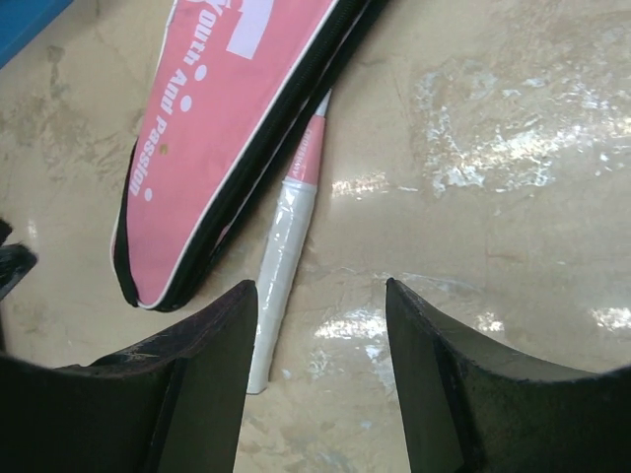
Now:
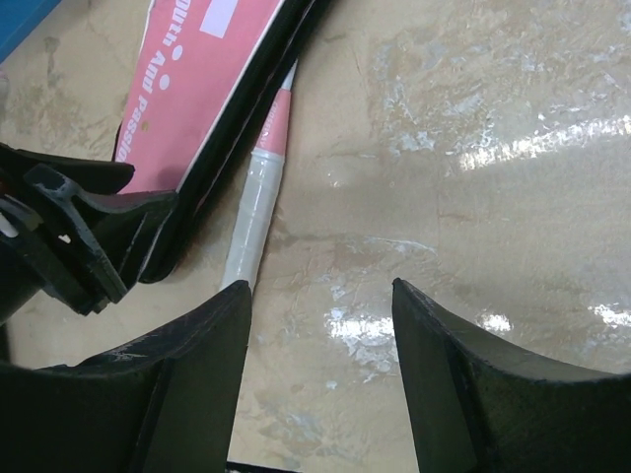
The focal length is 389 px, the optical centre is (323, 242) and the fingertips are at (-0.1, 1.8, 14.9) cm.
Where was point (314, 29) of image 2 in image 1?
[352, 52]
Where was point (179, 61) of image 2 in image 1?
[203, 82]
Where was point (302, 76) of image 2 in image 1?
[336, 102]
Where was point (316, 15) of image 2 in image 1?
[357, 38]
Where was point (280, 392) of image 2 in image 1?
[308, 429]
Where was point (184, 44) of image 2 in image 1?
[209, 64]
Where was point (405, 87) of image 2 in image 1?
[452, 118]
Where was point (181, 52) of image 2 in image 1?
[205, 73]
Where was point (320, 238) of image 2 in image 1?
[355, 273]
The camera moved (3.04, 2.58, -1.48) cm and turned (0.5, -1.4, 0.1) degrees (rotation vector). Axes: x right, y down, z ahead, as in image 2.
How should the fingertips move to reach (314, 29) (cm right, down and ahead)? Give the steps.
In image 1: (352, 52)
Lens distortion: small
With the camera's turn undone = (352, 52) rotated by (-0.5, 1.4, -0.1) degrees = (361, 56)
Shift in x = 361 − 314 = 47 px
Pixels from centre = 361 − 323 = 38 px
Depth = (focal length × move right − pixels from centre × move ahead) ÷ shift = (389 × 3.04 − 38 × (-1.48)) ÷ 47 = (1182.56 − (-56.24)) ÷ 47 = 1238.8 ÷ 47 = 26.4 cm
Right of the camera = (x − centre x) × depth ÷ focal length = (314 − 323) × 26.4 ÷ 389 = -0.6 cm
Down from the camera = (y − centre y) × depth ÷ focal length = (29 − 242) × 26.4 ÷ 389 = -14.5 cm
Offset = (right, down, depth) − fingertips = (-0.6, -14.5, 26.4) − (-0.1, 1.8, 14.9) = (-0.5, -16.3, 11.5) cm
Between the fingers? no
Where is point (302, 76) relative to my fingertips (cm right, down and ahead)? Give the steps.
In image 1: (336, 102)
Lens distortion: small
With the camera's turn undone = (336, 102) rotated by (-0.5, 1.4, -0.1) degrees = (345, 106)
Shift in x = 345 − 302 = 43 px
Pixels from centre = 345 − 323 = 22 px
Depth = (focal length × move right − pixels from centre × move ahead) ÷ shift = (389 × 3.04 − 22 × (-1.48)) ÷ 43 = (1182.56 − (-32.56)) ÷ 43 = 1215.12 ÷ 43 = 28.3 cm
Right of the camera = (x − centre x) × depth ÷ focal length = (302 − 323) × 28.3 ÷ 389 = -1.5 cm
Down from the camera = (y − centre y) × depth ÷ focal length = (76 − 242) × 28.3 ÷ 389 = -12.1 cm
Offset = (right, down, depth) − fingertips = (-1.5, -12.1, 28.3) − (-0.1, 1.8, 14.9) = (-1.4, -13.9, 13.4) cm
Between the fingers? no
